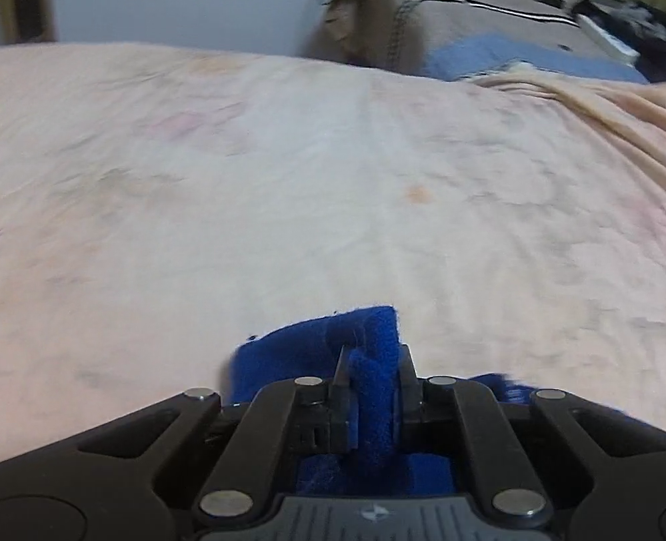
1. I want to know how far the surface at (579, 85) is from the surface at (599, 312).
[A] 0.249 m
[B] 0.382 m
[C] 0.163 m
[B]
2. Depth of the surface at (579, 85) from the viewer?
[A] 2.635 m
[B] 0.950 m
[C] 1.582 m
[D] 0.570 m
[D]
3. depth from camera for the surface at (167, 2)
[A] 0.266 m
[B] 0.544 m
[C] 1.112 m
[C]
